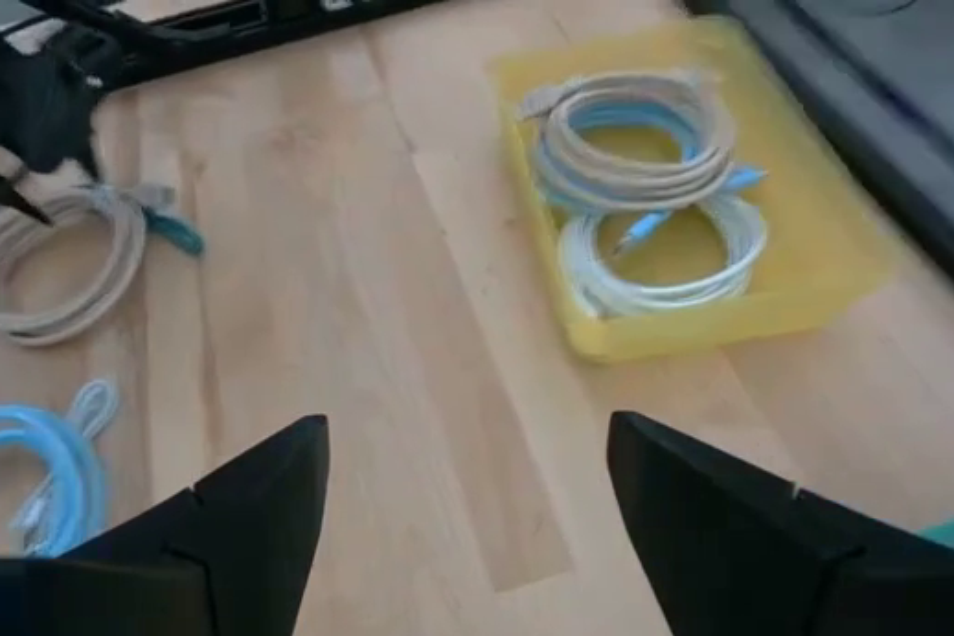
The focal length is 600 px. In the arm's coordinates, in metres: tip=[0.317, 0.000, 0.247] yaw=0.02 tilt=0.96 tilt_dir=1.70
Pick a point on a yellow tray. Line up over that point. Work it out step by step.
Yellow tray: pixel (824, 260)
Where the gripper would land: (499, 634)
Offset right in the image ≈ 0.238 m
Offset up in the image ≈ 0.224 m
Image right, in the arm's axes = (cos(yaw), sin(yaw)) = (cos(0.02), sin(0.02)) = (1.000, 0.020)
Image up, in the arm's axes = (-sin(yaw), cos(yaw)) = (-0.020, 1.000)
Move = offset right × image right + offset up × image up = 0.238 × (1.000, 0.020) + 0.224 × (-0.020, 1.000) = (0.234, 0.229) m
Goal = tip + move = (0.317, 0.000) + (0.234, 0.229) = (0.551, 0.229) m
Length of the move = √(0.234² + 0.229²) = 0.327 m
Already lined up (within 0.02 m)? 0.327 ≥ 0.02, so no
